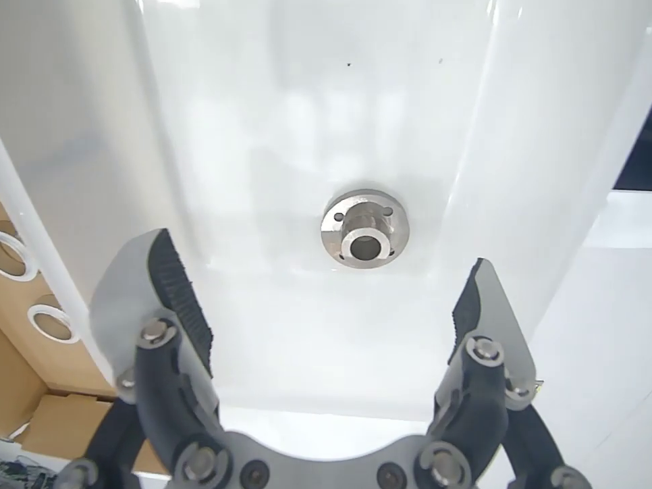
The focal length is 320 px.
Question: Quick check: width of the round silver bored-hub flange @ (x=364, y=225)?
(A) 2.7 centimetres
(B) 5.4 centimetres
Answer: B

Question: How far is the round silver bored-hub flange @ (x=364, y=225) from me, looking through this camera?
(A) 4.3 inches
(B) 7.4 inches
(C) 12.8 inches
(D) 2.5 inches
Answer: B

